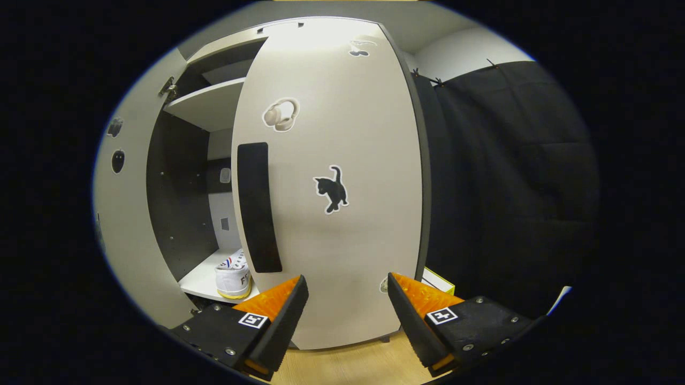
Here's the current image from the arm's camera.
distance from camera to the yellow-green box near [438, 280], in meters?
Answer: ~0.311 m
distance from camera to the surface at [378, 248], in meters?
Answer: ~0.240 m
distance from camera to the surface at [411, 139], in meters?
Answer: ~0.237 m
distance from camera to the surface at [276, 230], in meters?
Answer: ~0.200 m
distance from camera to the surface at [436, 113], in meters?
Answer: ~0.807 m
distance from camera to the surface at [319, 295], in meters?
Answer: ~0.229 m
